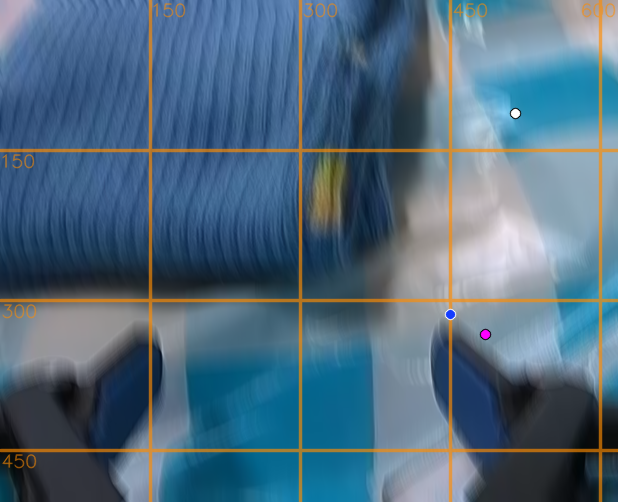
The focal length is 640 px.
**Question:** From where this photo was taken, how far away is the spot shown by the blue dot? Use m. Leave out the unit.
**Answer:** 0.179

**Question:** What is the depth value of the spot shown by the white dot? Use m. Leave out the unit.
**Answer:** 0.214

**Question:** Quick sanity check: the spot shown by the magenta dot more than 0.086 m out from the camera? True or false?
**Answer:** True

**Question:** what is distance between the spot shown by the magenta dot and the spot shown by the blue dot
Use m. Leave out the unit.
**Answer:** 0.012

